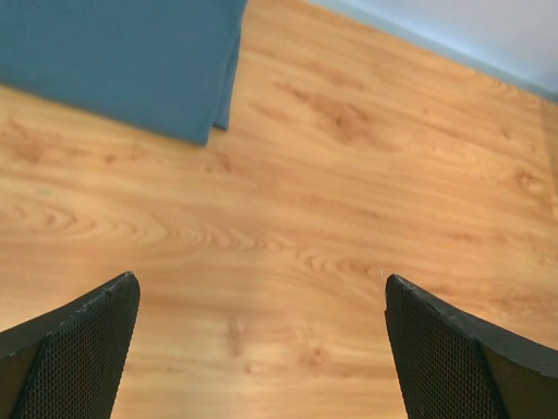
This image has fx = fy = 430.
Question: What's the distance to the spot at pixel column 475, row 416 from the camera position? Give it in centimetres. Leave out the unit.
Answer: 8.5

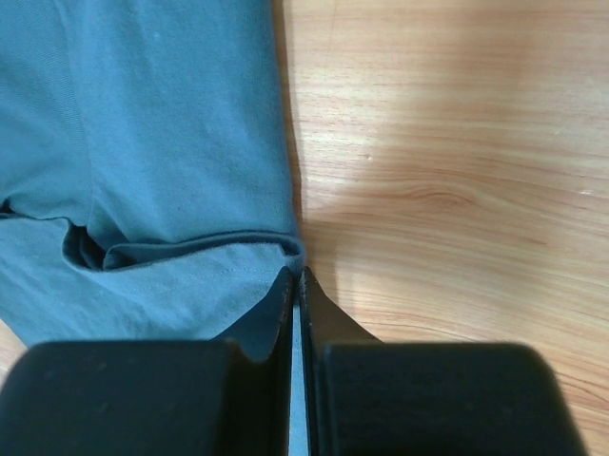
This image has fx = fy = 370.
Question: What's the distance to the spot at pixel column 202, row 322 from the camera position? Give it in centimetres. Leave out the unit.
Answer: 19.2

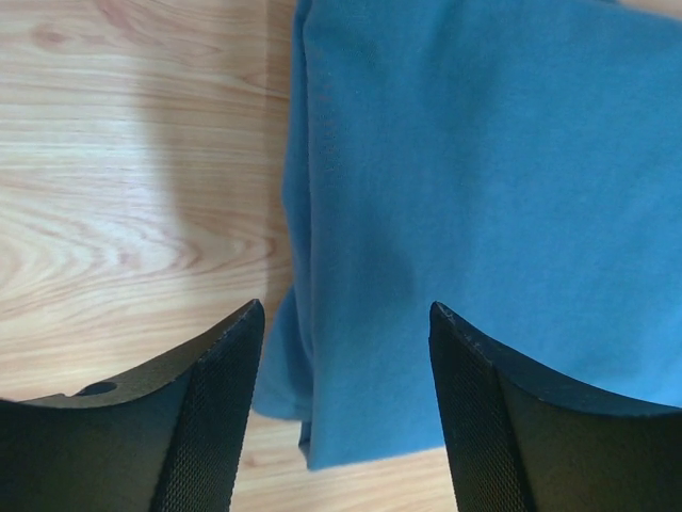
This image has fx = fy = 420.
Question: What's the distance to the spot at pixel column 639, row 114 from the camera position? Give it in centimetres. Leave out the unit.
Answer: 16.5

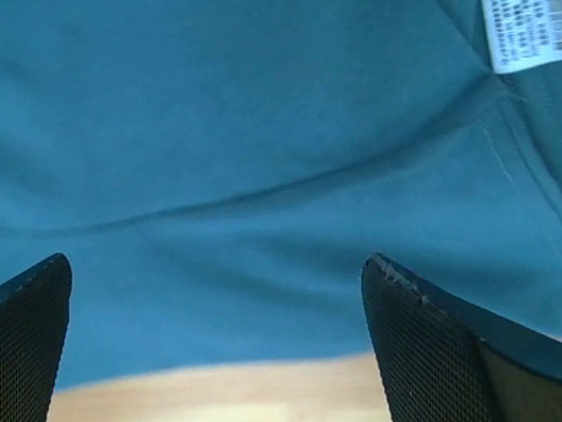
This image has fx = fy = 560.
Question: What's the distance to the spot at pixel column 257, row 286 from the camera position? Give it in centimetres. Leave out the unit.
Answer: 22.4

